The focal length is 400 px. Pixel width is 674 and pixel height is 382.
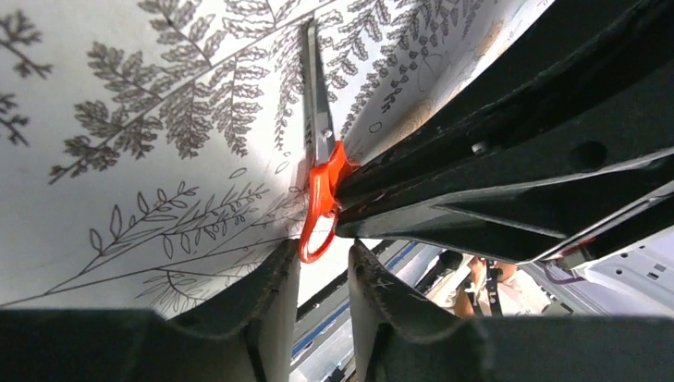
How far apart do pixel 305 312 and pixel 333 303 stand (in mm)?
46

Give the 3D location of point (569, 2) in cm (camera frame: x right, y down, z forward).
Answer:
(6.5, -5.3, 11.3)

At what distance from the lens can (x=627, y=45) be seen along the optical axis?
0.373 ft

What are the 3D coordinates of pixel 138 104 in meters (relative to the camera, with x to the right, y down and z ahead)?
(-0.031, -0.014, 0.061)

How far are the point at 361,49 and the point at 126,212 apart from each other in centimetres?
6.7

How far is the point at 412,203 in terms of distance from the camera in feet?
0.411

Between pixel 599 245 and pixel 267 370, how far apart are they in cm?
13.5

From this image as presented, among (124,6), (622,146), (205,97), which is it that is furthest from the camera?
(622,146)

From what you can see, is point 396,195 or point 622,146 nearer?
point 622,146

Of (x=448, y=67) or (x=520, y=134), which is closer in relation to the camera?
(x=520, y=134)

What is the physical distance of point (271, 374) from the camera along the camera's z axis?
0.252 ft

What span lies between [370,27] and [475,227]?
0.090 metres

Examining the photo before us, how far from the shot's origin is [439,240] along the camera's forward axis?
150 millimetres

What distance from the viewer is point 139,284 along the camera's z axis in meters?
0.092

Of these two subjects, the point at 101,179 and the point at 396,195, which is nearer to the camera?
the point at 101,179

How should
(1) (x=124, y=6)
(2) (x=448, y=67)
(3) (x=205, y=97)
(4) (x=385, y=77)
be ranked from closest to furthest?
1. (1) (x=124, y=6)
2. (3) (x=205, y=97)
3. (4) (x=385, y=77)
4. (2) (x=448, y=67)

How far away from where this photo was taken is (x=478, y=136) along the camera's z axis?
5.26 inches

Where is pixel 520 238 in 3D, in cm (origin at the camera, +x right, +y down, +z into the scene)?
(7.1, 1.8, 15.5)

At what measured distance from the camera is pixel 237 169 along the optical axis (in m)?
0.093

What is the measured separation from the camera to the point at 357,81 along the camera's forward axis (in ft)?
0.361

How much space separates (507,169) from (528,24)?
136 mm

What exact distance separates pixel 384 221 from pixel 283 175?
0.041 m

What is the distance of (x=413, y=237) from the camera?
0.146 metres
